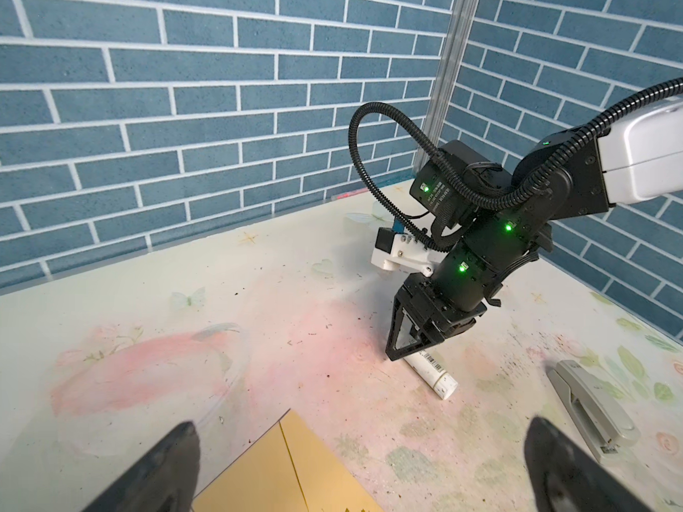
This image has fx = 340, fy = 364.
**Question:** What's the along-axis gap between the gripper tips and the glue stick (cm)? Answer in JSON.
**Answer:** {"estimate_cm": 22.9}

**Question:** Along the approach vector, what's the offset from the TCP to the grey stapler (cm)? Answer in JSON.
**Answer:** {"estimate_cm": 20.4}

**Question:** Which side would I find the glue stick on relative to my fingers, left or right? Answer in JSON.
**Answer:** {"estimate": "right"}

